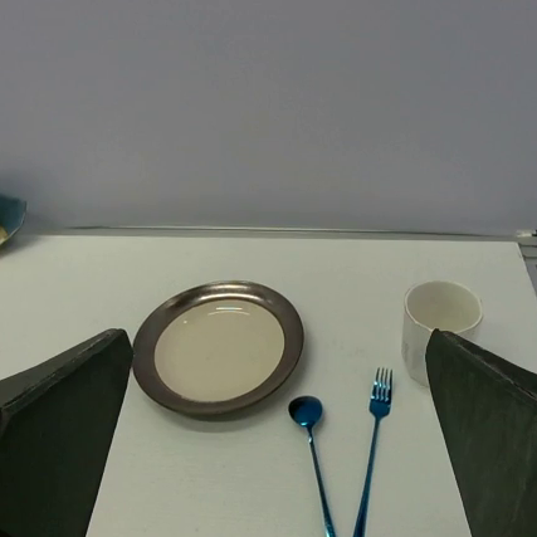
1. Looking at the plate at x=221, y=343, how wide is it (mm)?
220 millimeters
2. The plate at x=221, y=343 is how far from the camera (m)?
0.669 meters
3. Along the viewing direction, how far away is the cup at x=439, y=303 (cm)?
57.6 centimeters
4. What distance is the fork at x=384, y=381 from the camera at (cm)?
59.4 centimeters
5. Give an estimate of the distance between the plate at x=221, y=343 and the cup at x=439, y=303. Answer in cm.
28.5 centimeters
